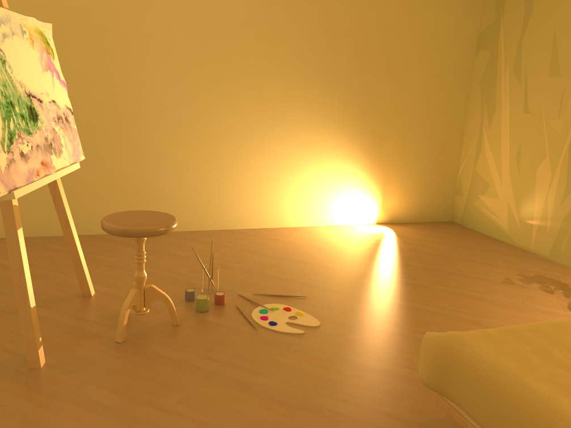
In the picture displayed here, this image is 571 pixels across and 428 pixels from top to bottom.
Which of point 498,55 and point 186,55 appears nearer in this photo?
point 186,55

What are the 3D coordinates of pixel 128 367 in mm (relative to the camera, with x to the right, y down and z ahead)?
(-660, 647, 2107)

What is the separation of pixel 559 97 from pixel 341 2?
1.88m

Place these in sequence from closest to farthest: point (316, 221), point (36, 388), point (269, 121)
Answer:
point (36, 388) → point (269, 121) → point (316, 221)

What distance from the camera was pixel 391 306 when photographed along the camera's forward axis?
2.90 m

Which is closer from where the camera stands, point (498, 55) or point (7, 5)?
point (7, 5)

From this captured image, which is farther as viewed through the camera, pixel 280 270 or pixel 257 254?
pixel 257 254

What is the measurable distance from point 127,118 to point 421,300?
98.1 inches

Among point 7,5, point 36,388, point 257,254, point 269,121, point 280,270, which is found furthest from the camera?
point 269,121

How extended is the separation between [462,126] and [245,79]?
222cm

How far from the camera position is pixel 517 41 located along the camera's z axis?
425 cm

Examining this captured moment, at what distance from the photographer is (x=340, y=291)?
10.1 feet

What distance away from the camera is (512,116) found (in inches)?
170

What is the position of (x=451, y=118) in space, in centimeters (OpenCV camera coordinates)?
(159, -91, 481)

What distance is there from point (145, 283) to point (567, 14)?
3630 mm

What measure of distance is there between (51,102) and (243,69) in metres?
1.85

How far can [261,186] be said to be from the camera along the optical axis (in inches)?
169

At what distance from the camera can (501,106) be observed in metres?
4.44

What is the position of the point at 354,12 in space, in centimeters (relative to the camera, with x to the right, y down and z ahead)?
(58, -170, 421)

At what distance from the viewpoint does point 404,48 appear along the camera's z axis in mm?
4455

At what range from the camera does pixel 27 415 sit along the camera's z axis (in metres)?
1.77

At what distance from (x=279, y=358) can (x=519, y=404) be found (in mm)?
1140

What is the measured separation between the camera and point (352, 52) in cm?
429
